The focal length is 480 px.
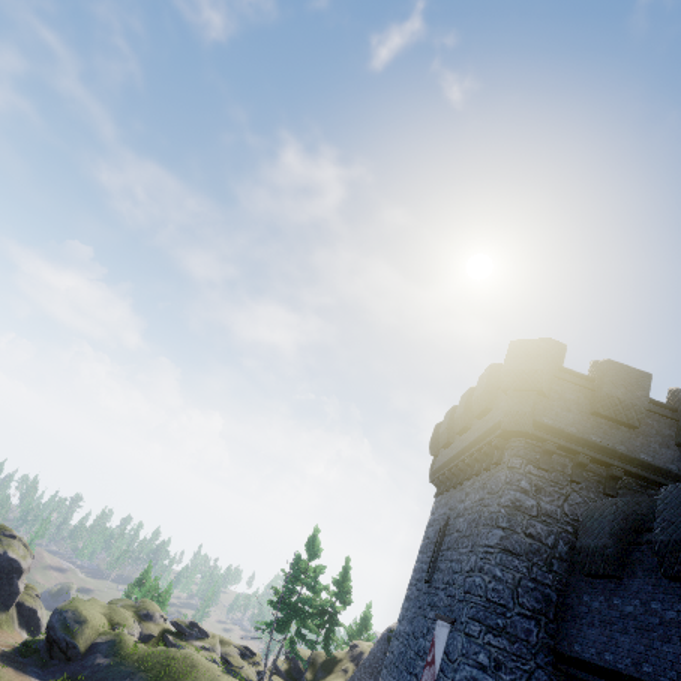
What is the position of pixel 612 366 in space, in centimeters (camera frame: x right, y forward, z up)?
(840, 1556, -93)

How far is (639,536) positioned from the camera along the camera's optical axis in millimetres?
11384

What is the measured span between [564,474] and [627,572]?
391 cm

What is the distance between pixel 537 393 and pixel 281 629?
2910cm

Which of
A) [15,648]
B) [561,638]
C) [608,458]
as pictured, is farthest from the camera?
[15,648]

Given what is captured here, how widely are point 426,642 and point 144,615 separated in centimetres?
2762

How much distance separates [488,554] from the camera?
45.6ft

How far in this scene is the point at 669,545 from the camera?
9.61 meters

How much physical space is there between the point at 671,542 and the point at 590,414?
6.12m

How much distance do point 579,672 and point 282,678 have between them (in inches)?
1615

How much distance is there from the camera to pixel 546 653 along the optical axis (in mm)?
12733

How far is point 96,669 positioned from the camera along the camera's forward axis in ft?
75.1

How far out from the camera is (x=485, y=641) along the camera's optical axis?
1274 cm

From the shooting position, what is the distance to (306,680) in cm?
3818

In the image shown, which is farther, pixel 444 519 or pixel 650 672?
pixel 444 519

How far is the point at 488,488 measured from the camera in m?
16.1

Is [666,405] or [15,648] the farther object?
[15,648]

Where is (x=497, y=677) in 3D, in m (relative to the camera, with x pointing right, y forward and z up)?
(4.09, 12.39, -8.95)

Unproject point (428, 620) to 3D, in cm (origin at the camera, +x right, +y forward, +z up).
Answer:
(305, 1662, -1001)

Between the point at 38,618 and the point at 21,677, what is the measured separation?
956 inches

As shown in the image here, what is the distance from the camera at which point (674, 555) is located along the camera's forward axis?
9485 millimetres

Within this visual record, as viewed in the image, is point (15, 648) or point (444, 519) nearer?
point (444, 519)

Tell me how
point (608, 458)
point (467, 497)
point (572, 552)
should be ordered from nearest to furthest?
1. point (572, 552)
2. point (608, 458)
3. point (467, 497)
